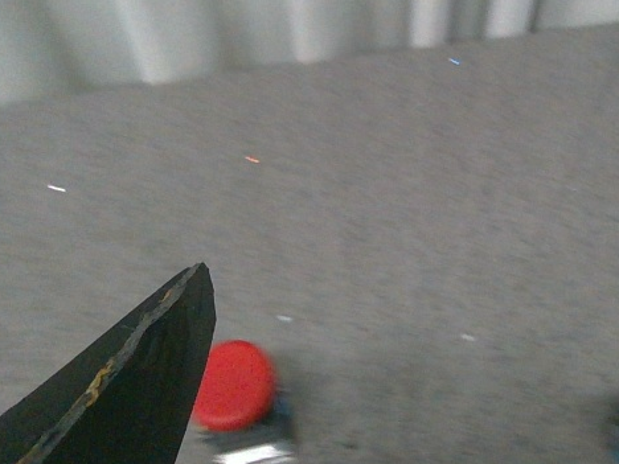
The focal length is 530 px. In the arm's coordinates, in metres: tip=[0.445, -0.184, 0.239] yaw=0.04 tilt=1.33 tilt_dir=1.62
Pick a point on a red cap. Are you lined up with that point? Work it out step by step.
Red cap: at (236, 395)
Spot straight below the gripper: below the image
Gap right in the image ≈ -0.063 m
Gap up in the image ≈ 0.031 m
Image right, in the arm's axes = (cos(yaw), sin(yaw)) = (cos(0.04), sin(0.04)) = (0.999, 0.040)
Image up, in the arm's axes = (-sin(yaw), cos(yaw)) = (-0.040, 0.999)
Move = gap right · image right + gap up · image up = -0.063 · (0.999, 0.040) + 0.031 · (-0.040, 0.999) = (-0.064, 0.028) m
New position = tip + move = (0.445, -0.184) + (-0.064, 0.028) = (0.381, -0.156) m
Length of the move = √((-0.064)² + 0.028²) = 0.070 m
Lined up (within 0.02 m)? 0.070 ≥ 0.02, so no
